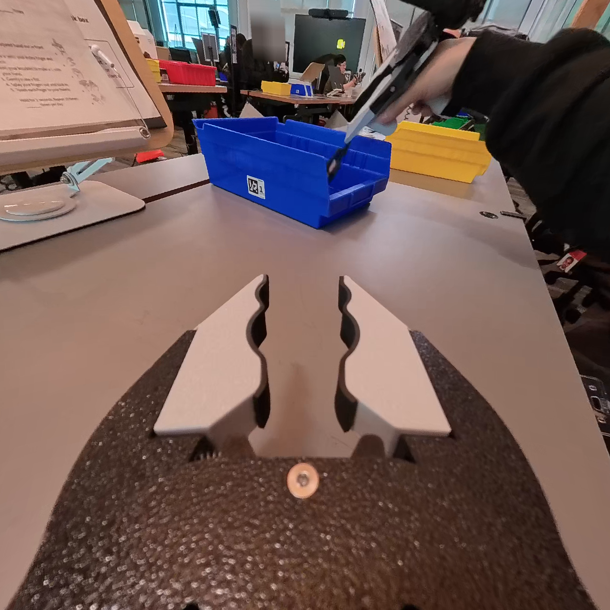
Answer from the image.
Report the depth value at the surface at [531, 101].
[A] 54 cm
[B] 28 cm
[C] 105 cm
[D] 205 cm

B

How far away does the surface at [390, 272] sit from the point where this was shot?
[A] 33 cm
[B] 15 cm

A

Estimate how far from the lens the surface at [577, 95] is.
[A] 17 cm
[B] 25 cm

B

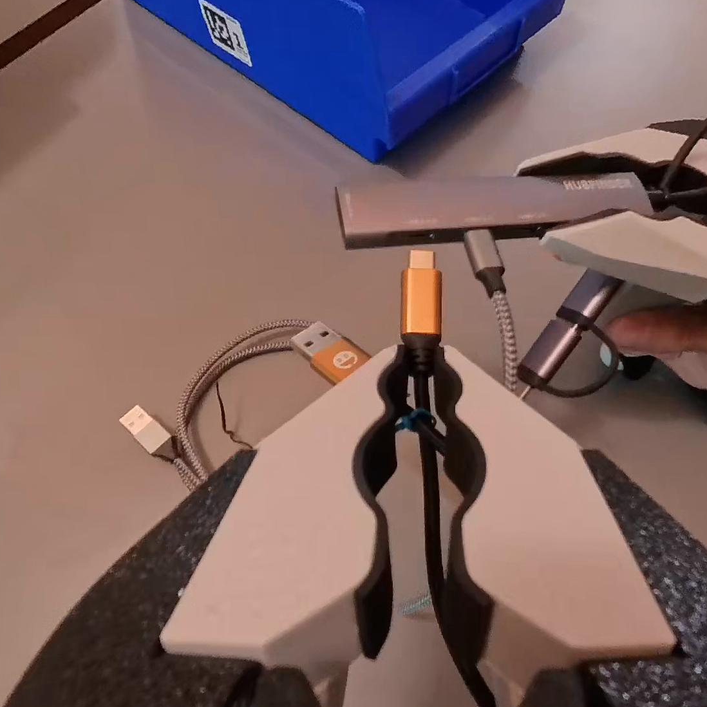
Report the depth value at the surface at [401, 24].
[A] 21 cm
[B] 10 cm
[C] 93 cm
[D] 44 cm

D

How far away does the surface at [367, 512] sit from the point where this was shot?
[A] 25 cm
[B] 17 cm
[C] 12 cm
[D] 8 cm

D

Estimate how far from the lens the surface at [341, 364] is.
[A] 29 cm
[B] 49 cm

A

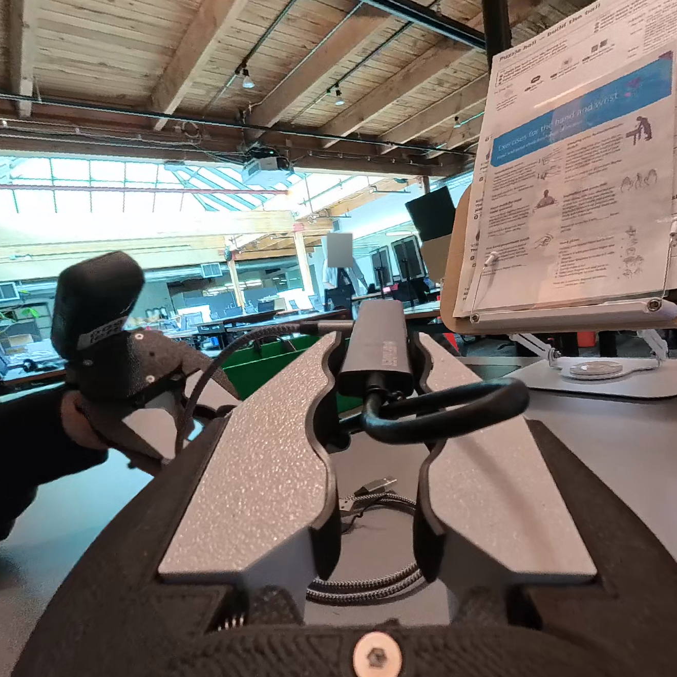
Report the depth value at the surface at [156, 610].
[A] 12 cm
[B] 6 cm

B

How far away does the surface at [7, 523] sit from the point where this was shot?
[A] 16 cm
[B] 7 cm
[C] 34 cm
[D] 3 cm

C

Estimate how far from the lens the surface at [129, 517] is.
[A] 4 cm
[B] 7 cm

B

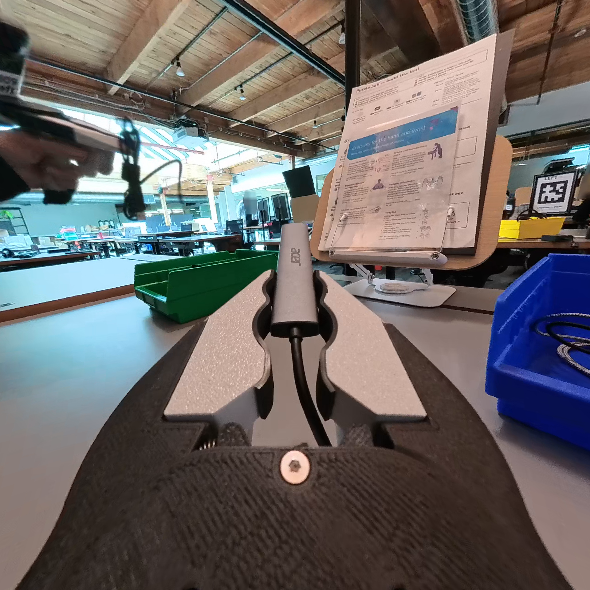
Report the depth value at the surface at [457, 560].
[A] 2 cm
[B] 4 cm

B

How far away does the surface at [156, 414] sit from the point where this was shot?
[A] 4 cm
[B] 3 cm
[C] 6 cm

C

Estimate how far from the lens the surface at [215, 80] is.
[A] 423 cm
[B] 244 cm

A

